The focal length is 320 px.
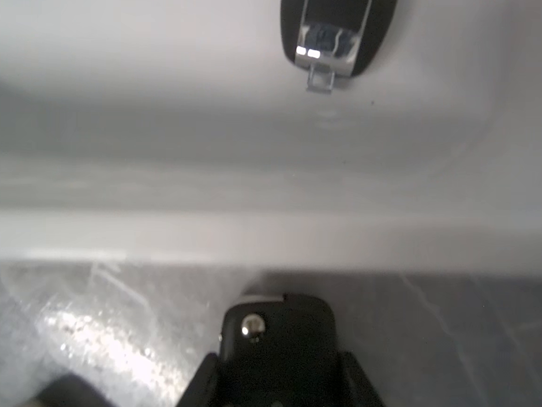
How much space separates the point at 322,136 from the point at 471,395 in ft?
0.284

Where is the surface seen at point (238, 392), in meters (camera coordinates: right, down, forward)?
(-0.008, 0.041, 0.076)

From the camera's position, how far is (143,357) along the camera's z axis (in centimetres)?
10.2

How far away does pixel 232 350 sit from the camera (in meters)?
0.079

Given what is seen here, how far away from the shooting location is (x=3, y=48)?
0.328ft

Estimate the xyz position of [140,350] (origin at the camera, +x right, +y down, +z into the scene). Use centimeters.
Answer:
(-4.2, 4.4, 10.2)

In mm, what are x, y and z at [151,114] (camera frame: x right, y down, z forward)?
(-38, -26, 98)

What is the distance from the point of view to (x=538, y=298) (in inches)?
3.87

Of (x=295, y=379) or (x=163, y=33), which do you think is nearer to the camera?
(x=295, y=379)

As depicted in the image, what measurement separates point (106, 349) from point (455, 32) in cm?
14.6

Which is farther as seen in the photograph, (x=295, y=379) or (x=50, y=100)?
(x=50, y=100)

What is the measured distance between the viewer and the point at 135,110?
0.098 metres

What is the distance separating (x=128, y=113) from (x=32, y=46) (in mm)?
39

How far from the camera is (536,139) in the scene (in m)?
0.098

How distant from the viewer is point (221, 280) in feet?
0.332

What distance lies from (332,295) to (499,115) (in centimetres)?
7.4

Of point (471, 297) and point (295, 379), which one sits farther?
point (471, 297)

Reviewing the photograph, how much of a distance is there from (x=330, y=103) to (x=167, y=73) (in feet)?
0.172

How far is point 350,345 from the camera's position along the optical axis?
0.327 ft

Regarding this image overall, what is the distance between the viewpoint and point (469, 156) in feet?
0.324

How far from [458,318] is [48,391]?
0.432ft
